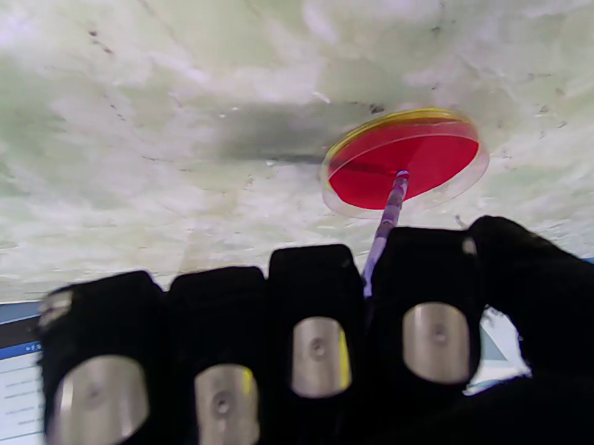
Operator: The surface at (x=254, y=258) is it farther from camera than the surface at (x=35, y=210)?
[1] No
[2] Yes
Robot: [2] Yes
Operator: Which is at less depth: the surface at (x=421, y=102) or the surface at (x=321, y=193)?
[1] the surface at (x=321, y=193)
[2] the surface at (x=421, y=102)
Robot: [2] the surface at (x=421, y=102)
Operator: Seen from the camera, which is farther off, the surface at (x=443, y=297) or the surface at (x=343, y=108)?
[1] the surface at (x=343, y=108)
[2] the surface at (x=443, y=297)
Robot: [1] the surface at (x=343, y=108)
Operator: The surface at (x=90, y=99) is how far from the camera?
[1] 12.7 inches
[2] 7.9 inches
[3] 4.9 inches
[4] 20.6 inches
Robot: [3] 4.9 inches
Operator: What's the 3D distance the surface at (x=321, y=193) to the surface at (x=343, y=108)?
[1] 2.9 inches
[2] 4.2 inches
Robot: [1] 2.9 inches
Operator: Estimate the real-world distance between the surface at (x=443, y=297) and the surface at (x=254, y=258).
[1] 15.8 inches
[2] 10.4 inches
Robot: [2] 10.4 inches
